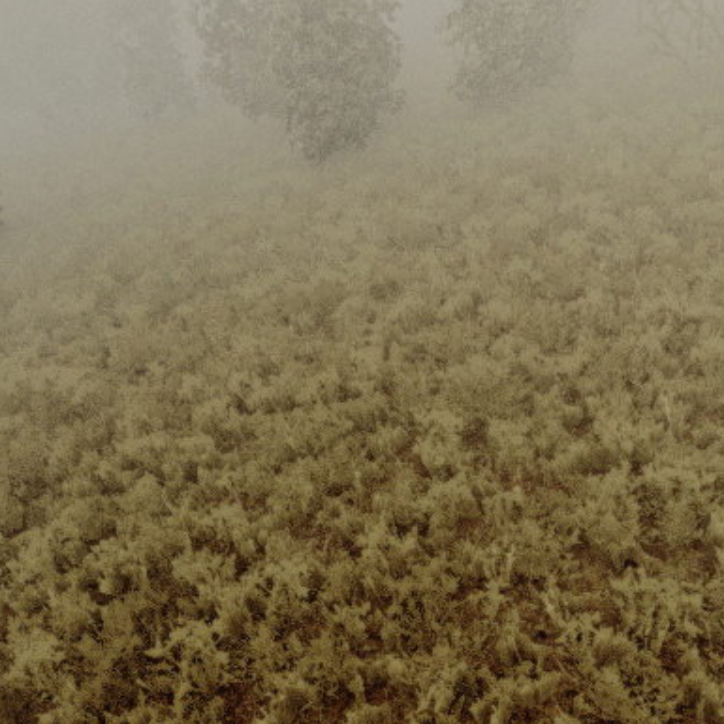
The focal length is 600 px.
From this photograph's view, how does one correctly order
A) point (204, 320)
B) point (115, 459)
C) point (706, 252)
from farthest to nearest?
point (204, 320), point (706, 252), point (115, 459)

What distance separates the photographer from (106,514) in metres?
6.60

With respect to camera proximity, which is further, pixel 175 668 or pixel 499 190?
pixel 499 190

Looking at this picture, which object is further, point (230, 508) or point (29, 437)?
point (29, 437)

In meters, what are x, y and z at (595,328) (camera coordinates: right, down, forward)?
(3.19, -0.47, 8.36)

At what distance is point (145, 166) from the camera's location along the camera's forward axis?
23.4 metres

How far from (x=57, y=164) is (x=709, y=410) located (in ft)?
103

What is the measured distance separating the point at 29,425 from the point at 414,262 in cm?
684

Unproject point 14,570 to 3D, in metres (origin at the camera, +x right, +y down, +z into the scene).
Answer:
(-3.75, 2.24, 6.36)

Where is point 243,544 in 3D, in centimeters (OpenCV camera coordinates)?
(-119, 182, 598)

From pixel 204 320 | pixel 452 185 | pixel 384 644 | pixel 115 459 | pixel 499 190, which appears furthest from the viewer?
pixel 452 185

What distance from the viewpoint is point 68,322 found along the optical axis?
1171 centimetres

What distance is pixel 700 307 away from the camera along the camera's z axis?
723 cm

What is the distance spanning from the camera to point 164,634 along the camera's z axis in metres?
5.42

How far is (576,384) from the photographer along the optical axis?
7.43 metres

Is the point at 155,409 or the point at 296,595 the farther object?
the point at 155,409

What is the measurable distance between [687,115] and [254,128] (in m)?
17.0

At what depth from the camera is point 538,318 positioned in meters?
7.89

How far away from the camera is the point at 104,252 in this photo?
15.4 m

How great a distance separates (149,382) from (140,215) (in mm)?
9864

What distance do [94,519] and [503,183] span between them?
397 inches

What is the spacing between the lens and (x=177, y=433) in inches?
304
